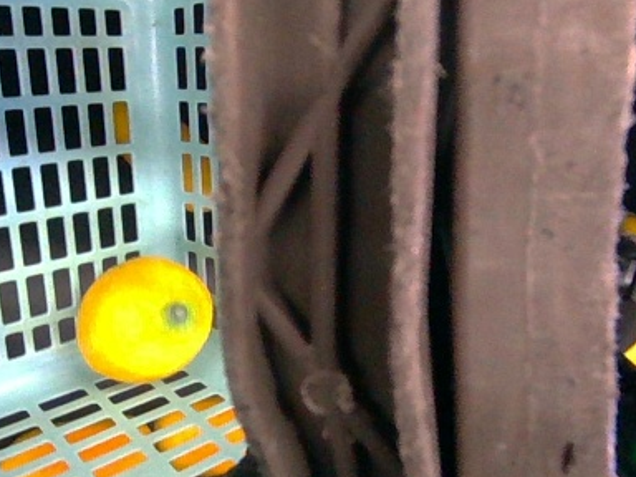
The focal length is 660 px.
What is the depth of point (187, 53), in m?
0.32
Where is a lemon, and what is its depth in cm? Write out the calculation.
Pixel: (144, 322)
Opposite edges: (145, 257), (145, 380)
Size in the image = 380 − 257 = 123 px
Physical size ≈ 6.1 cm
Distance from the camera = focal length × physical size / size in the image = 660 × 6.1 / 123 = 32.7 cm
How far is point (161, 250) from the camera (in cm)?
36.6
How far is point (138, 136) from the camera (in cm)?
34.5
